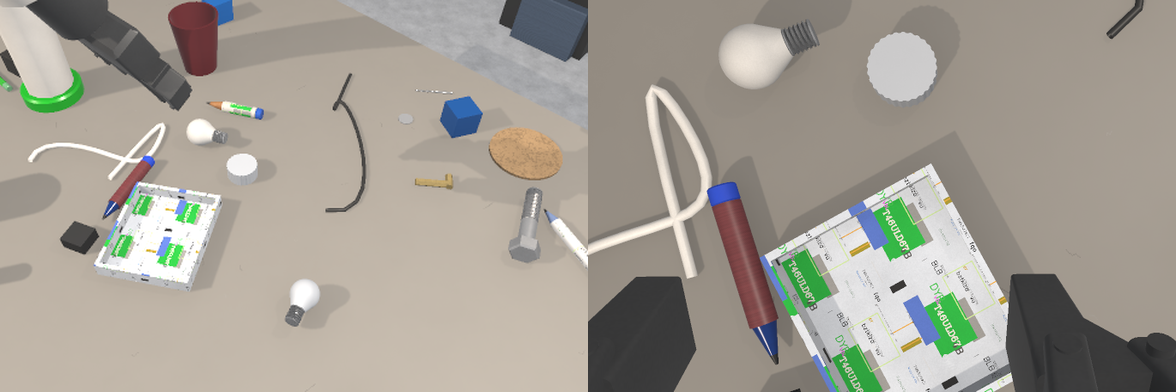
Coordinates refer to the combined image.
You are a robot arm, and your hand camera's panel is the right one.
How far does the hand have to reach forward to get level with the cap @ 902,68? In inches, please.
I'd say 8.9 inches.
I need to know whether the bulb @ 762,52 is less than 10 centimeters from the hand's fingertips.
no
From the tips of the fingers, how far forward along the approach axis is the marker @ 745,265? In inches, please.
That'd be 7.1 inches.
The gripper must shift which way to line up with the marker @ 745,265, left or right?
For the marker @ 745,265, it's left.
